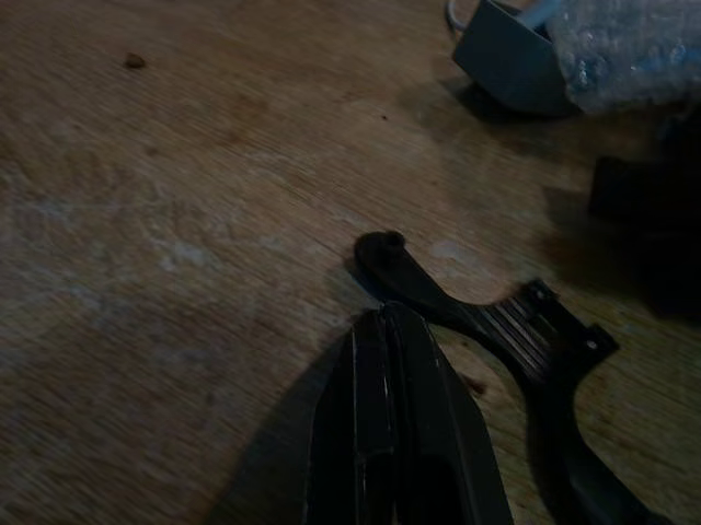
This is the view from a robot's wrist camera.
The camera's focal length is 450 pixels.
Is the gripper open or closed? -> Closed
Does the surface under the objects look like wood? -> Yes, it does
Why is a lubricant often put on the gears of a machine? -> It reduces friction and wear so the gears turn smoothly and last longer.
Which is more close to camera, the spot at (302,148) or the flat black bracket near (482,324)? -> the flat black bracket near (482,324)
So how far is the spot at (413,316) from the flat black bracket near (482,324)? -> roughly 3 centimeters
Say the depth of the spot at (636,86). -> roughly 15 centimeters
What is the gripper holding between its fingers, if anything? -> Nothing
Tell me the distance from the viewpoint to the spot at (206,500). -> roughly 8 centimeters
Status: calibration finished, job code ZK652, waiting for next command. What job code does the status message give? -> ZK652
